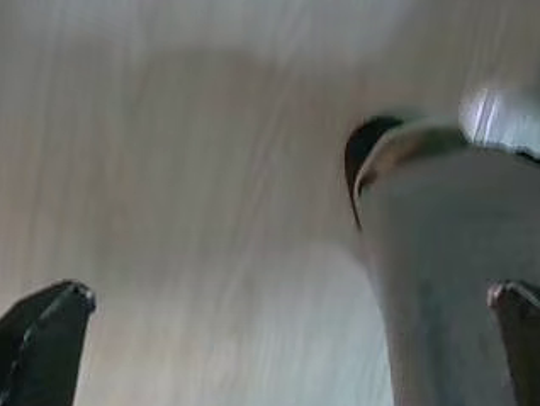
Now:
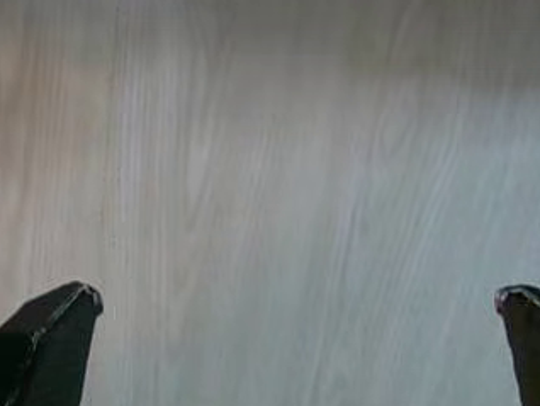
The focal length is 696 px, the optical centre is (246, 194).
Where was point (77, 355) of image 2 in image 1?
on the gripper
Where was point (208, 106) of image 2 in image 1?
hidden
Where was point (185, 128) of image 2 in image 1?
hidden
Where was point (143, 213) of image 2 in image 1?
out of view
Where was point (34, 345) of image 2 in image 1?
on the gripper
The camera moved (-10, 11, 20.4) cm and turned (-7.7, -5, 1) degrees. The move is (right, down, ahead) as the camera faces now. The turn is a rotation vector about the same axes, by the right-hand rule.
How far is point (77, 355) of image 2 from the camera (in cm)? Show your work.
Same point in image 1: it moves with the camera, so can't triangulate
Depth ≈ 10.1 cm
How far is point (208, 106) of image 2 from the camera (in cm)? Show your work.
Same point in image 1: hidden, so can't triangulate
Depth ≈ 38.4 cm
